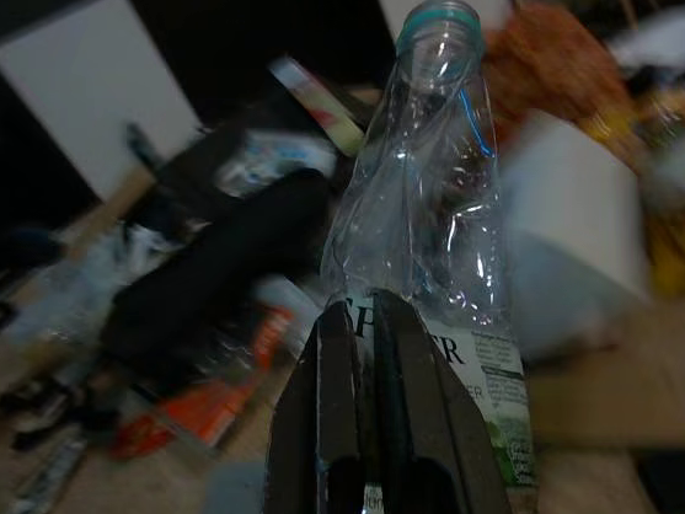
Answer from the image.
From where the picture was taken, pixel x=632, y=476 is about 191 millimeters away.
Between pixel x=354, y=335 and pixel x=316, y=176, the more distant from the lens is pixel x=316, y=176.
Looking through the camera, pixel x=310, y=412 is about 76 millimeters away.
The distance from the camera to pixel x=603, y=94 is 305 millimeters.
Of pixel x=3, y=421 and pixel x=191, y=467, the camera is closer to pixel x=191, y=467.
